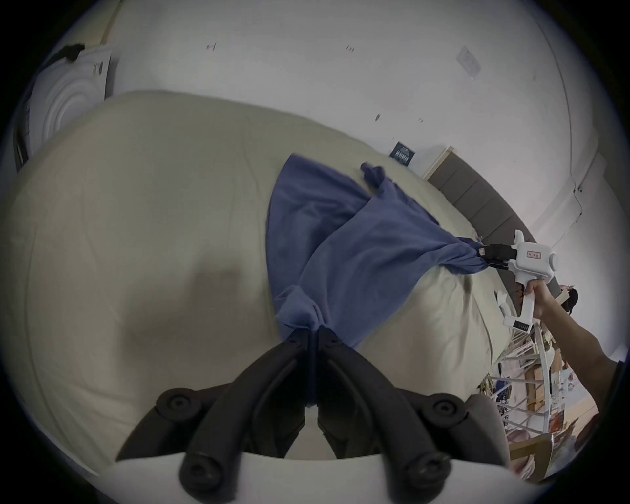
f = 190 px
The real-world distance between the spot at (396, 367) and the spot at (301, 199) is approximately 0.258 m.
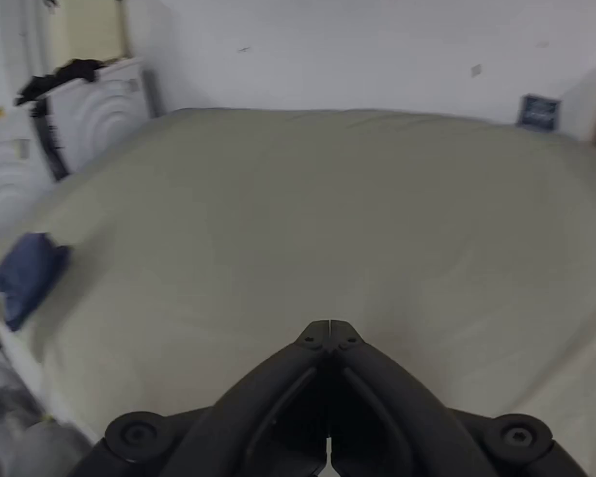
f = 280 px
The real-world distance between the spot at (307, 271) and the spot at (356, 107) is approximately 0.892 m.
